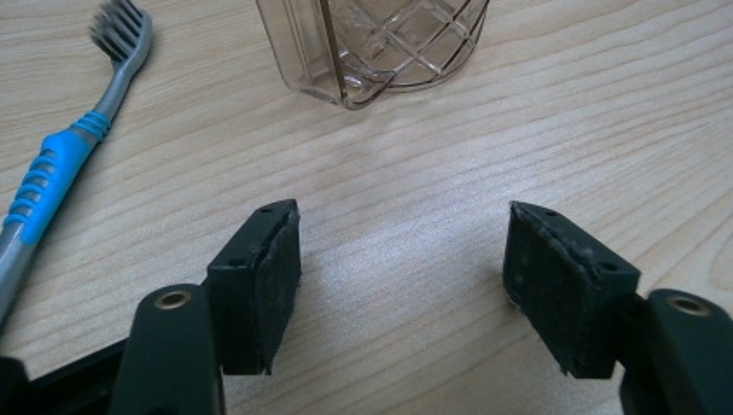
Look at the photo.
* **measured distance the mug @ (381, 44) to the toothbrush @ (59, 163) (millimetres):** 105
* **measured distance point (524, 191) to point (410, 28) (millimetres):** 64
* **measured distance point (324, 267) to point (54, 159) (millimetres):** 88
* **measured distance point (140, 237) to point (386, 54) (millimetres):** 96
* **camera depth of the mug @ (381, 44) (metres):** 0.119
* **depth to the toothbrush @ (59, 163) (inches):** 4.4
